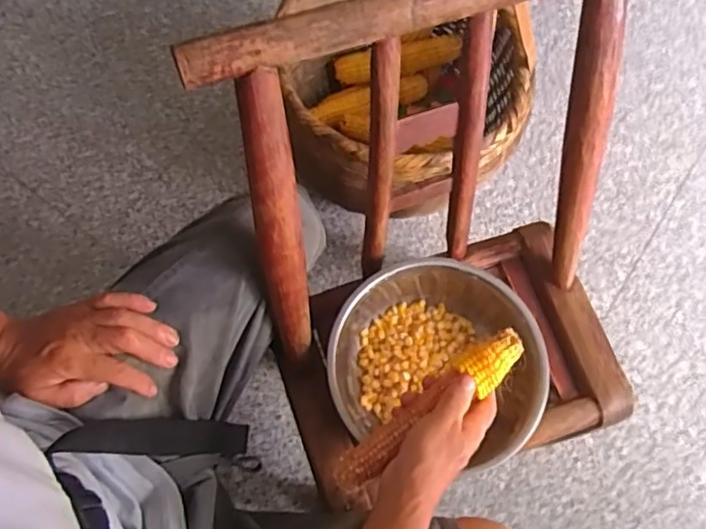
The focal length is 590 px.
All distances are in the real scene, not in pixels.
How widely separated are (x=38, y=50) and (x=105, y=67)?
13.2 cm

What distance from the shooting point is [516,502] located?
0.915 metres

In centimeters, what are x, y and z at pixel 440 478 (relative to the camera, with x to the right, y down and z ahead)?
(7.1, 17.5, 49.0)

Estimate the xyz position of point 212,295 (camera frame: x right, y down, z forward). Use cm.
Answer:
(-13.1, 2.9, 55.1)

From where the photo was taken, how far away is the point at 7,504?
0.326 metres

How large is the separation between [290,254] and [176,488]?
226 millimetres

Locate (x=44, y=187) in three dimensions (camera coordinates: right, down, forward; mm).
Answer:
(-549, -138, 1048)

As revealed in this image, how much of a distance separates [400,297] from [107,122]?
0.711m

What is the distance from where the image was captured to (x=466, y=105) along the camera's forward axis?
1.764ft

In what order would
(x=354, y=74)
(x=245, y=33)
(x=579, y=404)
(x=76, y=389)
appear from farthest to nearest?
1. (x=354, y=74)
2. (x=579, y=404)
3. (x=76, y=389)
4. (x=245, y=33)

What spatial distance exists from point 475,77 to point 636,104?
80.5 centimetres

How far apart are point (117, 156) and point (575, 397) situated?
869 mm

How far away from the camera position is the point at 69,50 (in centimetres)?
114.7

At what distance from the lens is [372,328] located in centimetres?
69.4

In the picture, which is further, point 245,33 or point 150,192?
point 150,192

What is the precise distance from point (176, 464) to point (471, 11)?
18.03 inches

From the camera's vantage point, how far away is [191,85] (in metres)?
0.420

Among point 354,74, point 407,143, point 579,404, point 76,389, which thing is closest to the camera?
point 76,389

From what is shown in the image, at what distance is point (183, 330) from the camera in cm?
55.2

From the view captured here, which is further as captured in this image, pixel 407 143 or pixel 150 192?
pixel 150 192

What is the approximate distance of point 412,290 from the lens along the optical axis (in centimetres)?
70.9

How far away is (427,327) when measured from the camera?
0.696m

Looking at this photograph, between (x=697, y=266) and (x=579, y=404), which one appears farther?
(x=697, y=266)
